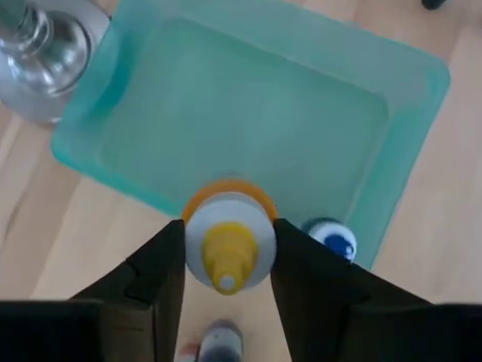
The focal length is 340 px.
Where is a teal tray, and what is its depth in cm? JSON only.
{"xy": [403, 82], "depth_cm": 31.1}
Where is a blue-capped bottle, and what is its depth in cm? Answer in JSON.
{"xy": [336, 241], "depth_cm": 20.2}
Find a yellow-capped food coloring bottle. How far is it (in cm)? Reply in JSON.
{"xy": [226, 248], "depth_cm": 8.9}
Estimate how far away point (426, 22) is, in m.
0.316
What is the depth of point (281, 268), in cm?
8.8
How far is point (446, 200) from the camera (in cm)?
29.3
